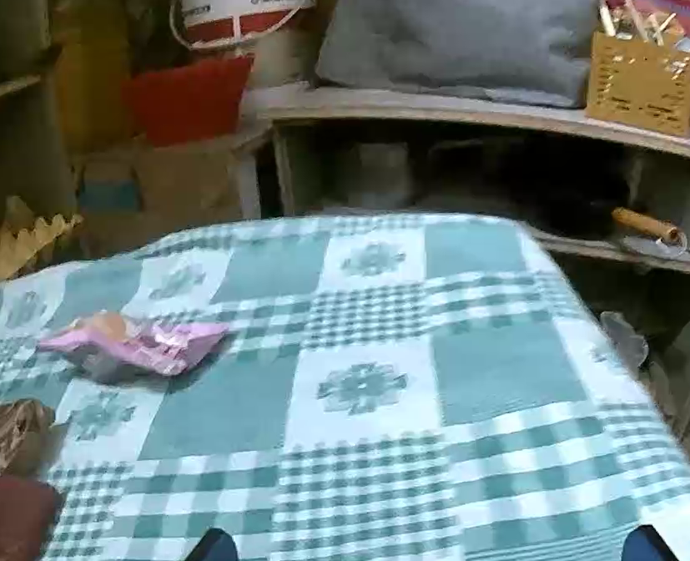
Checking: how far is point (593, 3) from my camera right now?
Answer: 0.634 metres or so.
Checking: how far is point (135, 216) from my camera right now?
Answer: 0.794 metres or so.
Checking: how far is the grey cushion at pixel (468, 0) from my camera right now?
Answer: 0.691 metres or so.
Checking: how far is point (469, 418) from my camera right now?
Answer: 0.246 metres or so.
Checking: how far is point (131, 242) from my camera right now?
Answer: 0.820 metres or so.
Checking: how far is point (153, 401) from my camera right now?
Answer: 0.287 metres or so.
